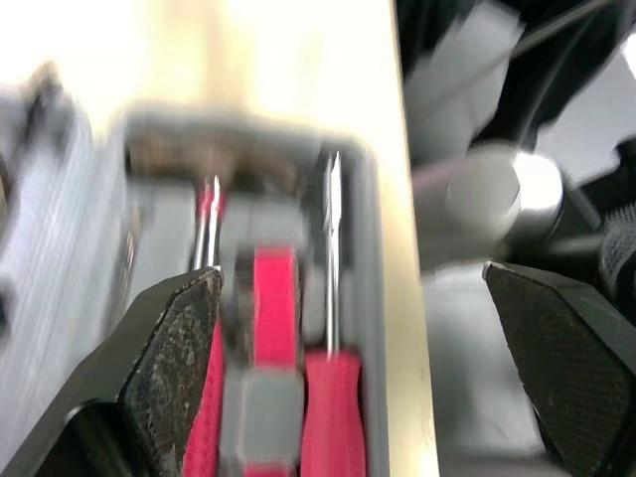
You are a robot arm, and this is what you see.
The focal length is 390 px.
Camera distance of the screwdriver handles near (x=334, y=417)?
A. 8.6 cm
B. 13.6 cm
B
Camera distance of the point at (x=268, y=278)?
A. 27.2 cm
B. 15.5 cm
B
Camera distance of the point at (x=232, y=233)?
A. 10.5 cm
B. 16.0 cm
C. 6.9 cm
B
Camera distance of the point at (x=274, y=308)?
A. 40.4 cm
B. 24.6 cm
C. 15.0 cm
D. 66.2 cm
C
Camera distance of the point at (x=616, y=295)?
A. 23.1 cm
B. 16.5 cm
A
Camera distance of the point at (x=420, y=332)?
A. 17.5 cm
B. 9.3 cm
A
